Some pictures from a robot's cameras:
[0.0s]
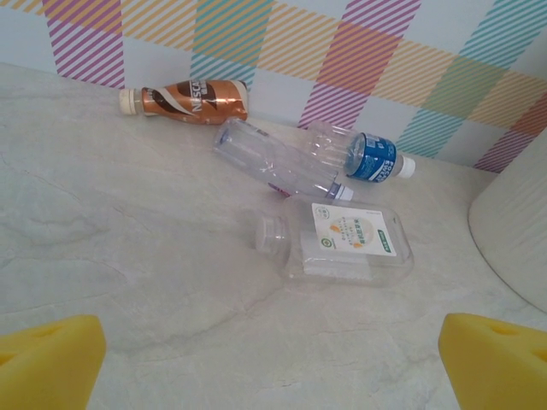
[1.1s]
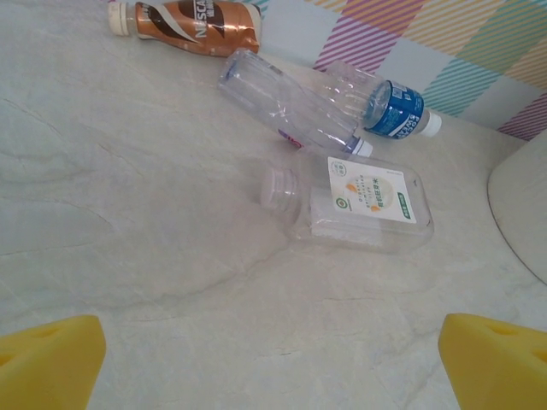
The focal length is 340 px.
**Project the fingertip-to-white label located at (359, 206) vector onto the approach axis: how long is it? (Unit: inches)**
8.0 inches

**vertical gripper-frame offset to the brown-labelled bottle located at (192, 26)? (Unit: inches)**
3.5 inches up

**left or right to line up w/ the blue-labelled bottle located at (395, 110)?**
Right

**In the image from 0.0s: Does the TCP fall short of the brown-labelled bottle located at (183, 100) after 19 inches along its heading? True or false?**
False

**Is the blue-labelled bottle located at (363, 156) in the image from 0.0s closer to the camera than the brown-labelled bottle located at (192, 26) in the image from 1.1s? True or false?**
False

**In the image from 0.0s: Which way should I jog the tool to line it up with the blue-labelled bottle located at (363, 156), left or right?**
Right

